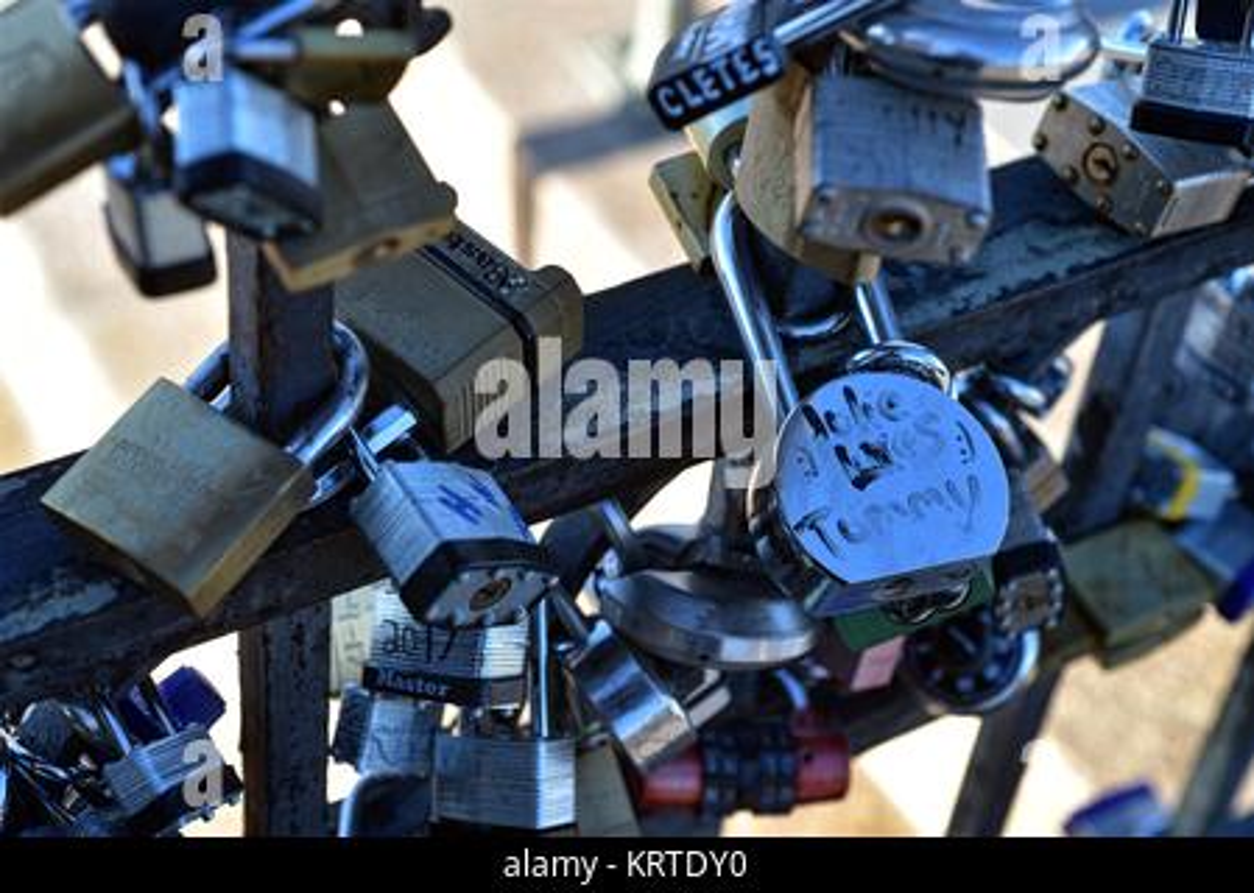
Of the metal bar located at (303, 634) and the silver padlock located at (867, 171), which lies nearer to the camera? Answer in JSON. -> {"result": "silver padlock"}
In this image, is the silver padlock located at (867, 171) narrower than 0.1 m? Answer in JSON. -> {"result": true}
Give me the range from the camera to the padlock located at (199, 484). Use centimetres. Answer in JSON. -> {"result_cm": 56.4}
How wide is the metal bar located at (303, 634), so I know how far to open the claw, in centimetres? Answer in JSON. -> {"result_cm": 2.0}
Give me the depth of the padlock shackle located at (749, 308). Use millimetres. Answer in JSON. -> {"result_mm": 630}
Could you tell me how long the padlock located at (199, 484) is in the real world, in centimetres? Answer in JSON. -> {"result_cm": 6.2}
